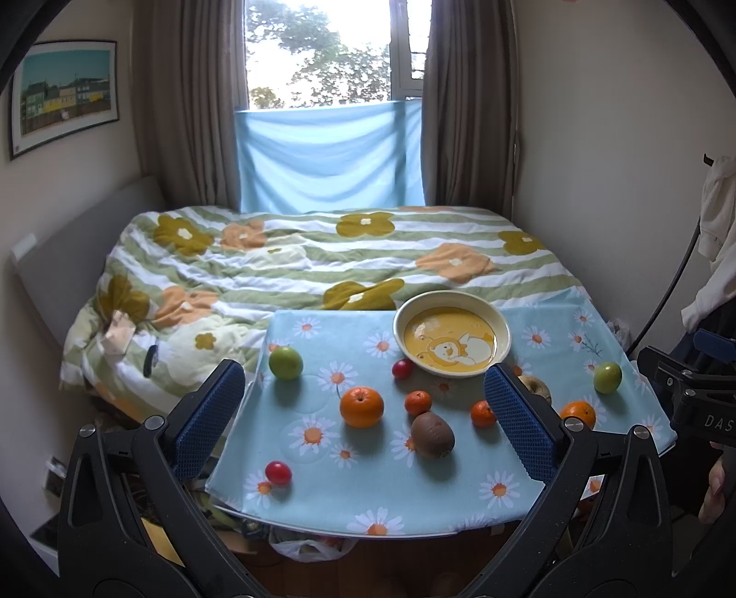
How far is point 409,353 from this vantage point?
44.2cm

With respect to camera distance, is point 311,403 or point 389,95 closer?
point 311,403

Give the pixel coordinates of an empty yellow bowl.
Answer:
(401, 317)

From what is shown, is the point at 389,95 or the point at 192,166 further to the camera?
the point at 389,95

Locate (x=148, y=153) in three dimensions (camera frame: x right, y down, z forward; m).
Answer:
(-1.291, -0.755, 1.183)

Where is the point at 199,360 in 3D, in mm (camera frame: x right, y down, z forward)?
(-449, 216, 651)

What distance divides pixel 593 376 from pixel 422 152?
1434mm

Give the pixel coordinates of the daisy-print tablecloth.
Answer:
(321, 496)

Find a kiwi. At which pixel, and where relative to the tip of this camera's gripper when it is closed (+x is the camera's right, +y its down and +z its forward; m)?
[433,434], offset (0.080, 0.148, 0.165)

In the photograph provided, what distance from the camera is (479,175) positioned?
1.497 meters

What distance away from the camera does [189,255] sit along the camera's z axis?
1.043 m

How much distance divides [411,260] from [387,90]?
111.0 centimetres

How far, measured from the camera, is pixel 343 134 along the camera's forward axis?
1492 millimetres

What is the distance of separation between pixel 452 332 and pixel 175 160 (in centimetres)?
166.6

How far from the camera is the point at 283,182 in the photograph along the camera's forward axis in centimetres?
160.2

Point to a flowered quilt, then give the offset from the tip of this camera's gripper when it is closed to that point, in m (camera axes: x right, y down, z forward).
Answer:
[299, 257], offset (-0.259, -0.128, 0.953)

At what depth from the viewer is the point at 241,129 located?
138.7cm

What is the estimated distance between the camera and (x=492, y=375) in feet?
0.334

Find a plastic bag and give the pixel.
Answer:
(308, 549)

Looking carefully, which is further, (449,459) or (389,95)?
(389,95)

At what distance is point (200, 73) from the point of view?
100.2cm

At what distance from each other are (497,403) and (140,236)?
1.340 m
